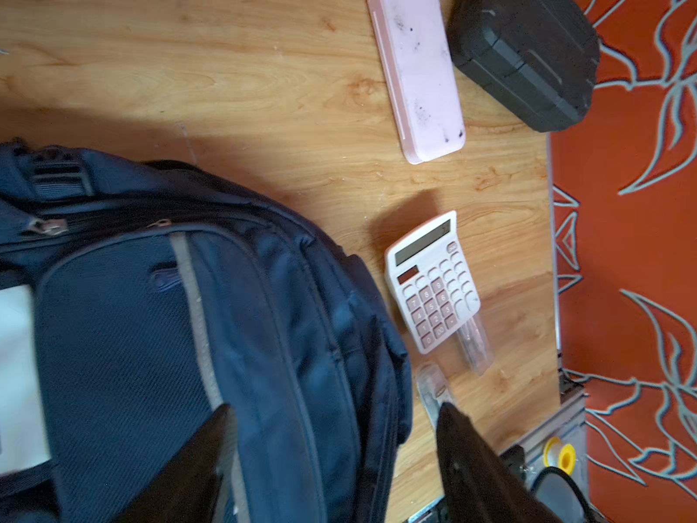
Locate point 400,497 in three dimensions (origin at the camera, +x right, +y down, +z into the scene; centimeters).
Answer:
(7.2, 31.2, 42.9)

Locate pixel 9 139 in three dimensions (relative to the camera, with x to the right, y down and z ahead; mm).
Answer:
(-259, -87, 209)

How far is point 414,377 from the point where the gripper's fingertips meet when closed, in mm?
360

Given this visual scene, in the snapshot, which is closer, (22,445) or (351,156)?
(22,445)

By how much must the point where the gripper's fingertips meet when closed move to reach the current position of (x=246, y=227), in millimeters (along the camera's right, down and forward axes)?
(-70, -72, 118)

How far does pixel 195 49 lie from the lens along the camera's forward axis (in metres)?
0.262

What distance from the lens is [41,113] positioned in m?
0.216

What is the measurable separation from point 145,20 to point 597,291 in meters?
0.781

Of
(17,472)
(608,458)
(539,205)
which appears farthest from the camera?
(608,458)

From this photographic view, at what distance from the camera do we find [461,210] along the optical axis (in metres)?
0.441

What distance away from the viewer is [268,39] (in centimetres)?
29.3

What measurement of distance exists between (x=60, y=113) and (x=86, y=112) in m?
0.018

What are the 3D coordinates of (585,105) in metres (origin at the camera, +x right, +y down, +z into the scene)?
(0.351, -0.217, 0.449)

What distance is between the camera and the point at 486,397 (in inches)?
19.67

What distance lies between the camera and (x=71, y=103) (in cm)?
22.4

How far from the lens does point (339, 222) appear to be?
348 mm

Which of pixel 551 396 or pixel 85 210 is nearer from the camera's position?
pixel 85 210

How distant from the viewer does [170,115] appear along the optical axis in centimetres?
25.7

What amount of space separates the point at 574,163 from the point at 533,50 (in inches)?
11.07

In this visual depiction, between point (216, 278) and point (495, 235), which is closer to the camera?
point (216, 278)

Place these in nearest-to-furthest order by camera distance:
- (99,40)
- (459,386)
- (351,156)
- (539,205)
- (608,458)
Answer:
(99,40) < (351,156) < (459,386) < (539,205) < (608,458)

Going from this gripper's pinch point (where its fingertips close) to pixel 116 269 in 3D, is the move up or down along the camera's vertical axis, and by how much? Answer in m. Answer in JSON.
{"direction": "up", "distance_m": 0.044}

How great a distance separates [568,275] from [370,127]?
0.533 meters

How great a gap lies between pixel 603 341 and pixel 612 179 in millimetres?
291

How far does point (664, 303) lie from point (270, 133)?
0.664 metres

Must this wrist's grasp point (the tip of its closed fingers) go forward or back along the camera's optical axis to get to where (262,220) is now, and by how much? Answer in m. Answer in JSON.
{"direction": "forward", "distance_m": 0.125}

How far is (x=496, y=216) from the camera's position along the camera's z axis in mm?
479
